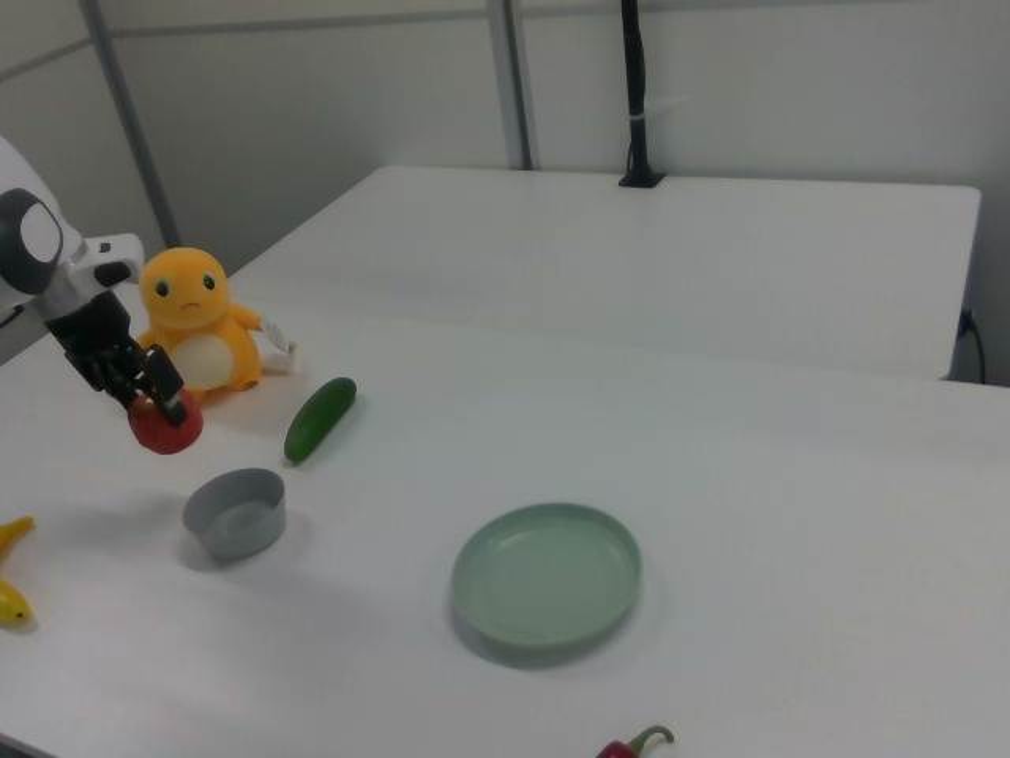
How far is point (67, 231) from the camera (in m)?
0.956
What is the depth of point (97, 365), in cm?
104.4
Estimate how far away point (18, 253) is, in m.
0.841
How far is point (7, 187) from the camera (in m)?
0.880
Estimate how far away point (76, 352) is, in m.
1.005
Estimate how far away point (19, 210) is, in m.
0.858
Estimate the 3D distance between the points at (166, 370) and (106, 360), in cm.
7.2
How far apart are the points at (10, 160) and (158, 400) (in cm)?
28.8
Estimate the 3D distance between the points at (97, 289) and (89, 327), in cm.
4.4
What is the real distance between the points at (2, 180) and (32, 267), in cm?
9.6
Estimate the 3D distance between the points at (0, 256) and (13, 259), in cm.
1.0
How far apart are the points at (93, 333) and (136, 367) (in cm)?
6.2
